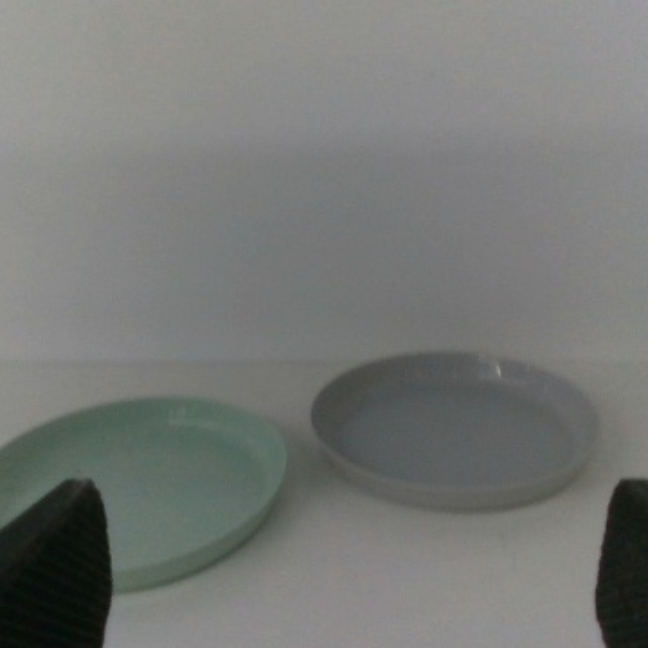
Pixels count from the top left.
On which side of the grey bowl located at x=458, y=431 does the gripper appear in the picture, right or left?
left
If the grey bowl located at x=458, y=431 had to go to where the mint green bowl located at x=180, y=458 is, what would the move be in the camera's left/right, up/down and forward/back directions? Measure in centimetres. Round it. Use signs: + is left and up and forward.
+18, -1, -3
